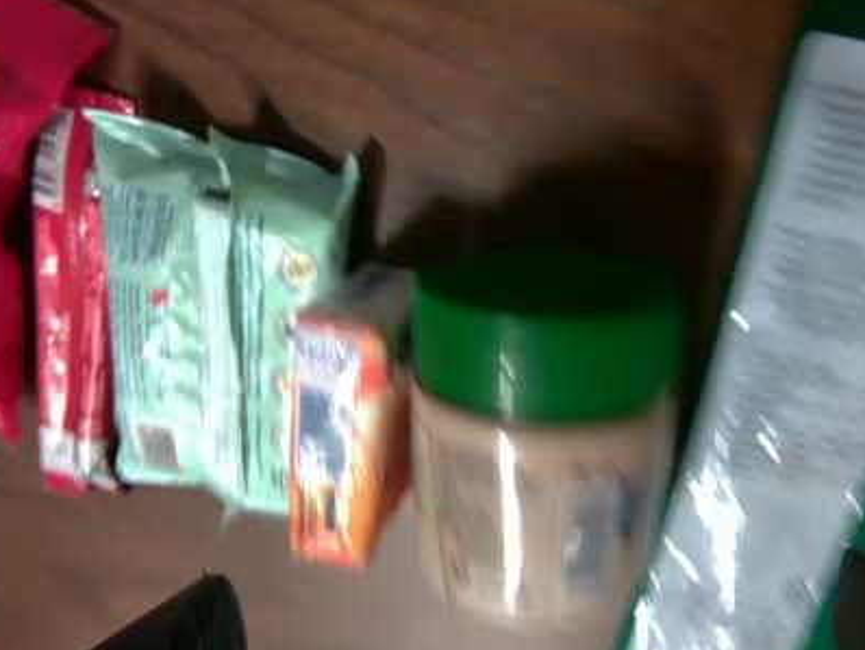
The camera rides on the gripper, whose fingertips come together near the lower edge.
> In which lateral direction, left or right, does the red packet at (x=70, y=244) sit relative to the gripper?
Left
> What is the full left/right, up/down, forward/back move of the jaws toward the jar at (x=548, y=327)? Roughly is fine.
Right: 0.01 m, then up: 0.02 m, then forward: 0.06 m
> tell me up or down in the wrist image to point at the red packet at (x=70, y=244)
Up
